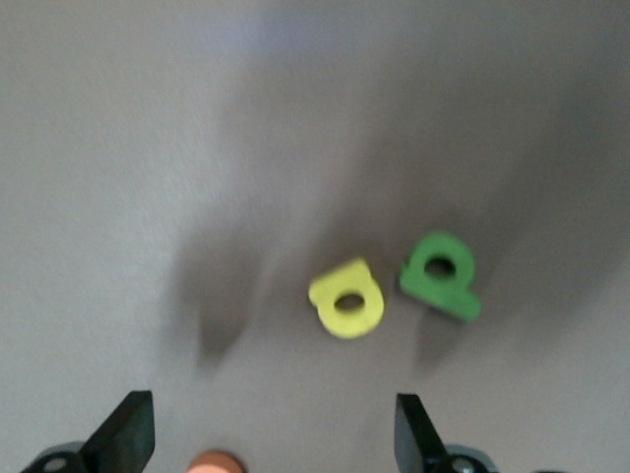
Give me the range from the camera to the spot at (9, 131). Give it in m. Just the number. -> 0.162
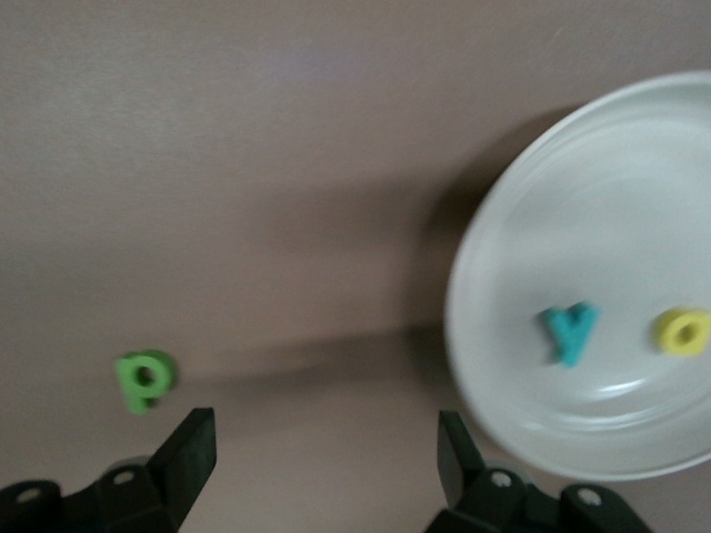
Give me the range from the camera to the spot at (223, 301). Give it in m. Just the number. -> 0.213
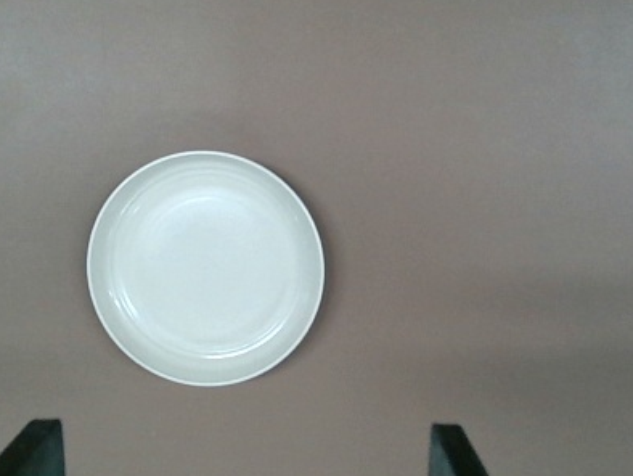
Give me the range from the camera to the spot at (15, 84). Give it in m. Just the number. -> 0.517
